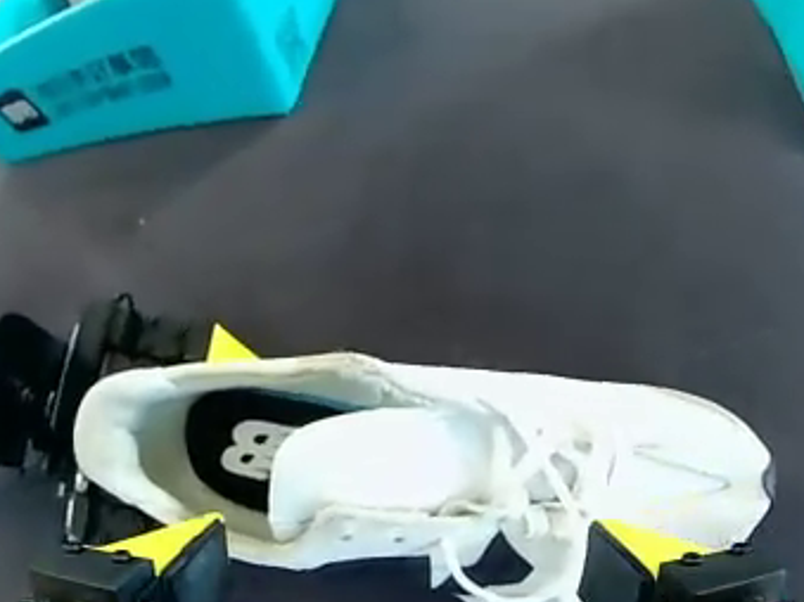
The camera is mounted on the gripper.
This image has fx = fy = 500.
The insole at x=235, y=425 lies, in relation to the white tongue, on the left side of it in the image.
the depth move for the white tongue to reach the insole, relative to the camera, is farther
